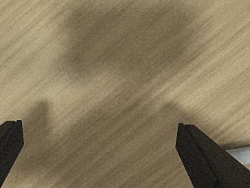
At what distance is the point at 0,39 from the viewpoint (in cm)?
14.1

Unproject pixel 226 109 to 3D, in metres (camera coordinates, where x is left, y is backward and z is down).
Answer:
(-0.064, -0.162, 0.009)

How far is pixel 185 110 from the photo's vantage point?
0.525 ft

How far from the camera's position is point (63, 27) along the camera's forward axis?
5.65 inches

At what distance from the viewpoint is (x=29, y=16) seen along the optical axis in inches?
5.53

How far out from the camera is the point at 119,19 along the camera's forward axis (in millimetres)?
146

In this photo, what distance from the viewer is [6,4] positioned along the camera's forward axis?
13.8 centimetres

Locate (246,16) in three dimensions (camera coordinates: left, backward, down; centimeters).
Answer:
(-7.2, -15.4, -4.6)

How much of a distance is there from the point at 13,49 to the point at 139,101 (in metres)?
0.083

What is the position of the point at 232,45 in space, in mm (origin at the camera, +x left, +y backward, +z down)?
(-65, -156, -29)

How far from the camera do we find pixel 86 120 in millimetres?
154

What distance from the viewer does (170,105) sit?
15.8 cm

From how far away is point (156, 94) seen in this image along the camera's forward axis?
15.6 cm
